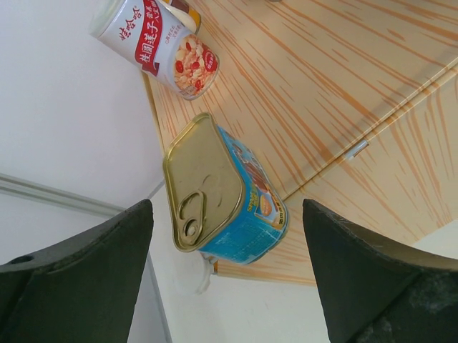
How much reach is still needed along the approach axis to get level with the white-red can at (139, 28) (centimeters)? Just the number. 17.8
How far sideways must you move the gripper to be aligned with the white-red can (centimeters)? left: 8.0
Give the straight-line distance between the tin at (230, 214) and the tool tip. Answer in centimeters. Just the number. 0.8
